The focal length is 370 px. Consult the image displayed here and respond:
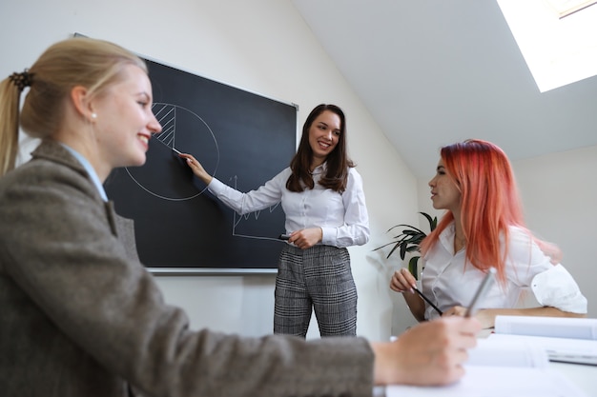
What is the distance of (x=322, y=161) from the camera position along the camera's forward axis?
1861mm

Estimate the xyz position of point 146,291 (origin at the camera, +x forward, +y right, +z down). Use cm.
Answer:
(44, -18, 11)

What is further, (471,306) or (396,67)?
(396,67)

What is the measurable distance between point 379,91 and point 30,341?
8.60 feet

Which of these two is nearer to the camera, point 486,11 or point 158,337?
point 158,337

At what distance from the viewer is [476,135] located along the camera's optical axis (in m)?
2.58

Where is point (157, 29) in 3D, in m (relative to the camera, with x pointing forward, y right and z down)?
(1.81, -0.69, -0.83)

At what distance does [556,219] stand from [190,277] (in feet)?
7.35

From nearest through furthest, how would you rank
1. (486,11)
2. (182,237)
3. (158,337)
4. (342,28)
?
(158,337), (182,237), (486,11), (342,28)

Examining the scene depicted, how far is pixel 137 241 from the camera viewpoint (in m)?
1.54

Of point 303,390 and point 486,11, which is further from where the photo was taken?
point 486,11

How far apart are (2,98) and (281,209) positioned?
1.50 metres

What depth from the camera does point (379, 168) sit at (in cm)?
285

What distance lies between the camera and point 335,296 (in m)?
1.59

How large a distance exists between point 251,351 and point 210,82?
5.62ft

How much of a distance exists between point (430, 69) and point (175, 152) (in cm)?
174

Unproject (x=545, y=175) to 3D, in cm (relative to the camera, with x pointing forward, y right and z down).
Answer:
(242, 163, -15)

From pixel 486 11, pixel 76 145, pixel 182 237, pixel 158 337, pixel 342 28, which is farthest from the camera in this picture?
pixel 342 28

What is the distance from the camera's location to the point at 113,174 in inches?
56.7

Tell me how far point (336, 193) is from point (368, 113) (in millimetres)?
1345

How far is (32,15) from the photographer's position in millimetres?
1490

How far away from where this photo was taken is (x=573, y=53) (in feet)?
7.32

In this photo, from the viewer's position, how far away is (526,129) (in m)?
2.40
